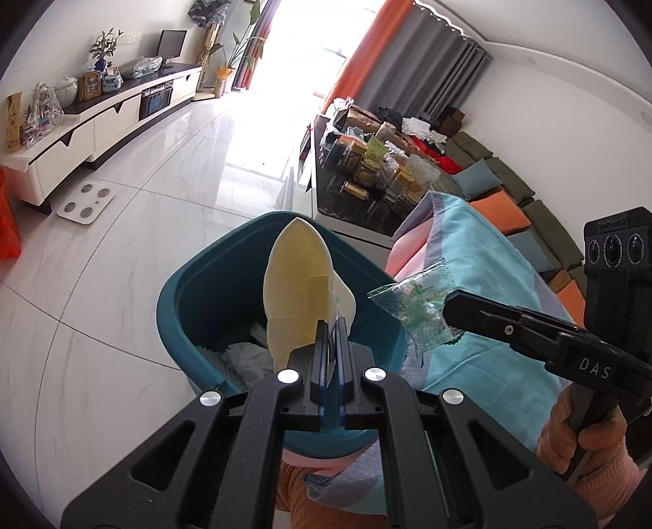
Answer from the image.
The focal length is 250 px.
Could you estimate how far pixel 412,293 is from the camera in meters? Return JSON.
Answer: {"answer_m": 0.153}
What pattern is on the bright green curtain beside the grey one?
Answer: The curtain beside it is orange, not green.
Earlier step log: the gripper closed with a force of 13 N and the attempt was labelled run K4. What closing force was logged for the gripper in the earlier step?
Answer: The logged closing force was 13 N.
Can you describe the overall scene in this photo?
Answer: A hand-held gripper is positioned over a teal bin with a pale yellow object between its jaws, in a bright living room with a glossy tiled floor. A long white cabinet with a dark top runs along the left, while a cluttered dark table and a sofa with colourful cushions are on the right. Orange and grey curtains hang near the bright opening at the back.
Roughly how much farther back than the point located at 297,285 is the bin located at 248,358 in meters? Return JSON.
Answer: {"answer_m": 0.095}
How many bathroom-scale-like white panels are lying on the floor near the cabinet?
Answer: One.
